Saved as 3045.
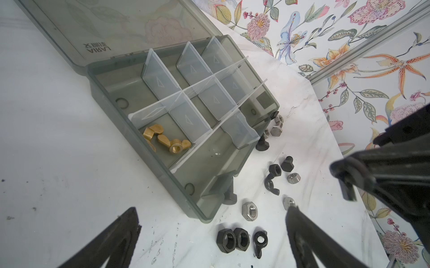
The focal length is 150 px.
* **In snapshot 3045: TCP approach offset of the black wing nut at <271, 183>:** 16.3cm
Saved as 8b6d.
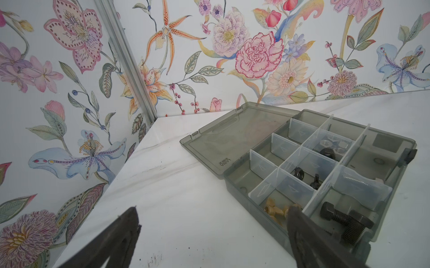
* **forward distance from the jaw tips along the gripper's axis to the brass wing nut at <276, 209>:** 10.7cm
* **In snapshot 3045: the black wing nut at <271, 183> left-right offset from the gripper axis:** Right: 12.0cm
